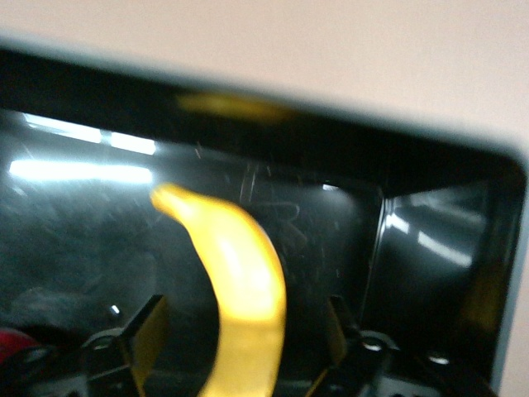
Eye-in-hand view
the 3d offset from hand to the banana at <235, 251> in hand frame
Report lengths in mm. 5 to the left / 39 up / 5 back
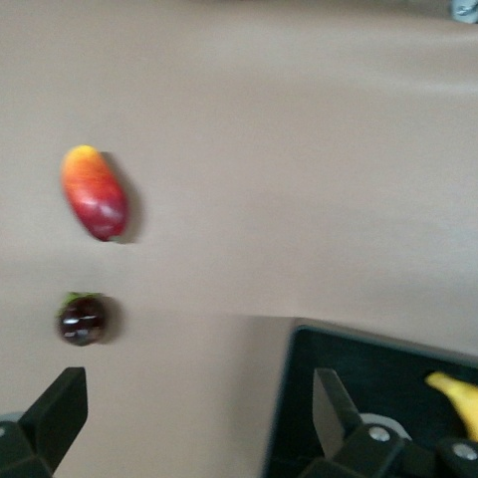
the 3d offset from hand to the red-and-yellow fruit at <96, 196> in hand frame
Report lengths in mm. 138 to the left / 91 up / 290 forward
